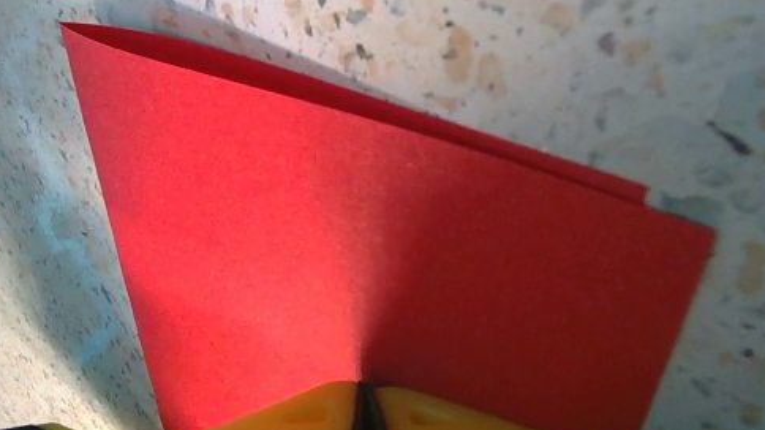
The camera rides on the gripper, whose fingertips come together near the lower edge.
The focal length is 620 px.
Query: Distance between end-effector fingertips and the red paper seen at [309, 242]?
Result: 1.1 inches
